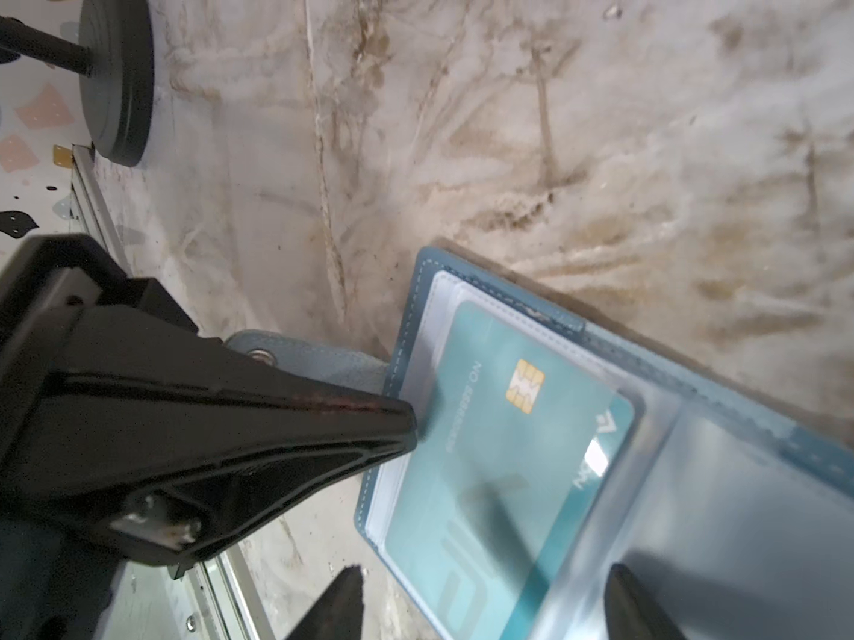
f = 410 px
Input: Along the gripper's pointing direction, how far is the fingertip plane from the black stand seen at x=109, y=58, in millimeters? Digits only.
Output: 249
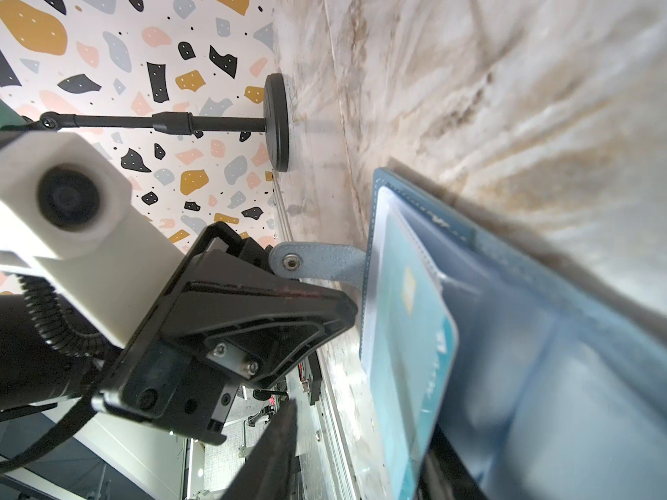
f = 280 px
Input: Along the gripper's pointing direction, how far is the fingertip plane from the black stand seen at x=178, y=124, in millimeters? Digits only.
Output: 303
